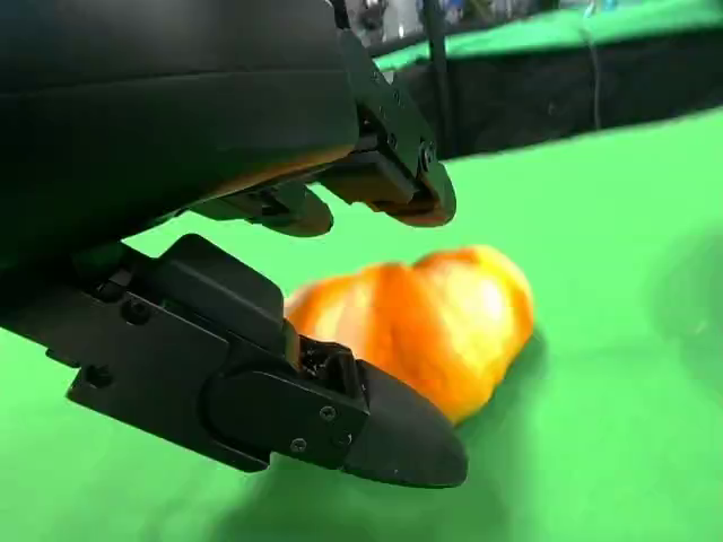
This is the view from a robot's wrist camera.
Question: How far from the camera would you say the spot at pixel x=517, y=125 is?
Answer: 757 millimeters

Question: In three-dimensional space, how far apart are the spot at pixel x=517, y=125 and the spot at pixel x=558, y=227?
Answer: 544 millimeters

Question: Compute the norm of the vector from the spot at pixel x=677, y=228 to the spot at pixel x=569, y=475.
Answer: 179 millimeters

Question: Tell me the distance from the camera to the spot at pixel x=569, y=475.
Answer: 128 millimeters

Question: The spot at pixel x=558, y=227 or the spot at pixel x=521, y=49: which one is farther away from the camera?
Answer: the spot at pixel x=521, y=49

Question: How far away from the viewer does the spot at pixel x=677, y=228 sit?
Answer: 242 millimeters

Question: Measure how much further back the spot at pixel x=40, y=381 is relative to the spot at pixel x=660, y=398.
Answer: 118 millimeters

